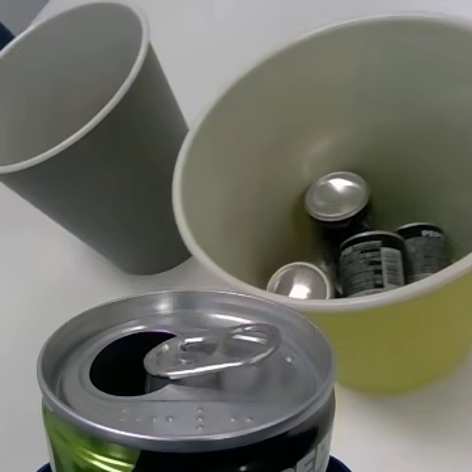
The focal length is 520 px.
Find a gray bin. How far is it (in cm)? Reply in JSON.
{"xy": [96, 195], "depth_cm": 46.1}
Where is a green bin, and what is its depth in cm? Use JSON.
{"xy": [442, 326], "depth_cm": 29.0}
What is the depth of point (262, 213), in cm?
41.0
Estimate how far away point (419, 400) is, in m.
0.420
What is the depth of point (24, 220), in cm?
74.8
